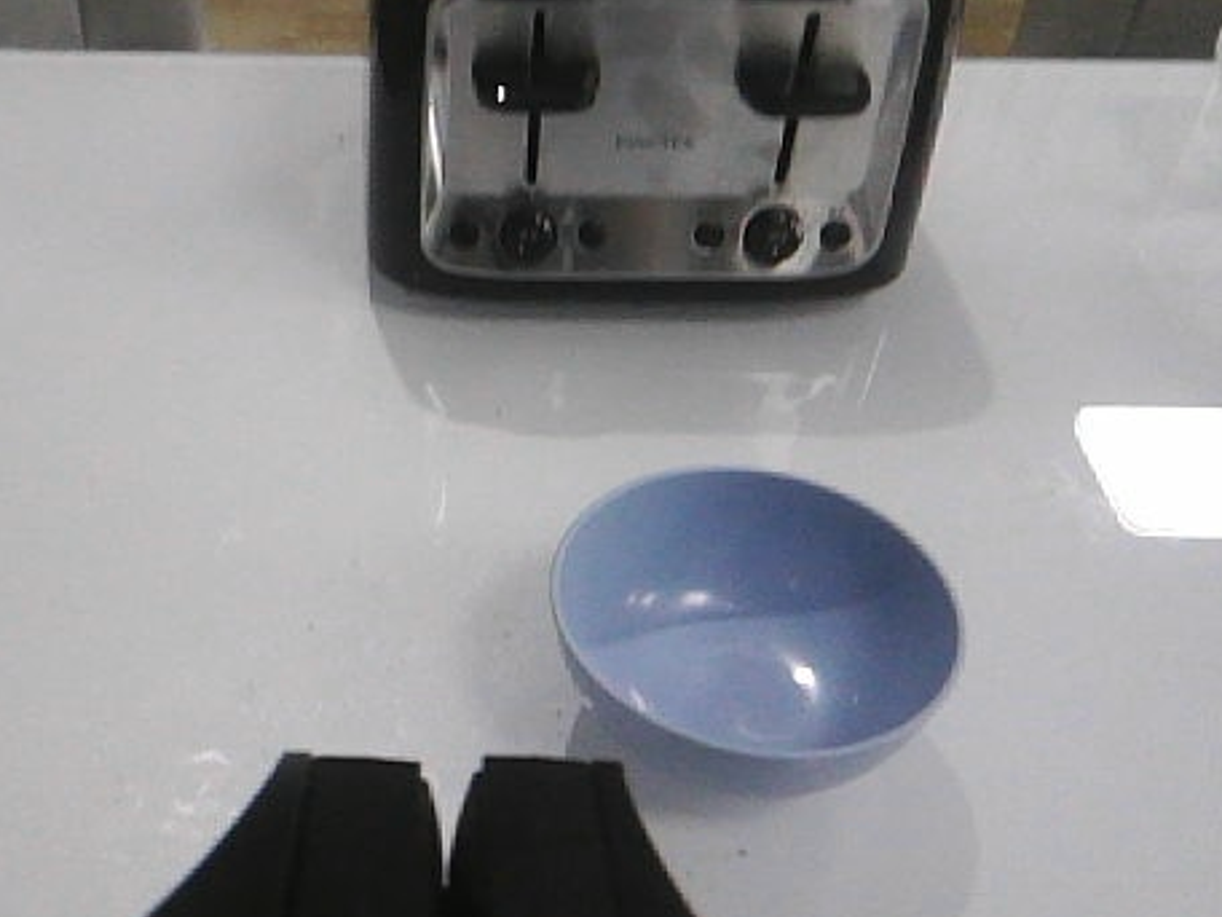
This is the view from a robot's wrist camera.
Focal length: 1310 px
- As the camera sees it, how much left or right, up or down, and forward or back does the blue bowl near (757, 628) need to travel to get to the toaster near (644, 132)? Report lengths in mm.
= 28 left; 217 up; 100 forward
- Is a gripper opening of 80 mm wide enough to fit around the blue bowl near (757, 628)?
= Nope
